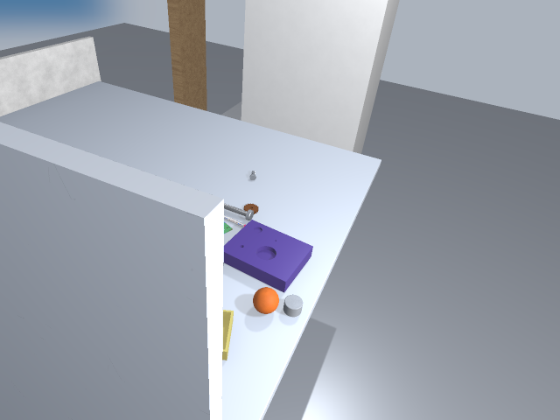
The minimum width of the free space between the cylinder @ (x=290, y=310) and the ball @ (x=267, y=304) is 1.2 centimeters.
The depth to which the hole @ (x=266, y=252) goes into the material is 1.3 centimeters.
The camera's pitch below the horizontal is 37°.
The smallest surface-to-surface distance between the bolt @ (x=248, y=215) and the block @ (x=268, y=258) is 3.2 centimeters.
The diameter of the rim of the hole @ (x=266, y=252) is 5.0 centimeters.
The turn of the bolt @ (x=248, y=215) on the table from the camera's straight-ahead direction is 70°.
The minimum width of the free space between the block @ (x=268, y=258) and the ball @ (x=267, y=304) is 3.6 centimeters.
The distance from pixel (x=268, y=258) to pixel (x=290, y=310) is 16.0 centimeters.
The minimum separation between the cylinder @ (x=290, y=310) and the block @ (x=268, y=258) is 3.0 centimeters.
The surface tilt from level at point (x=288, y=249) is 0°.
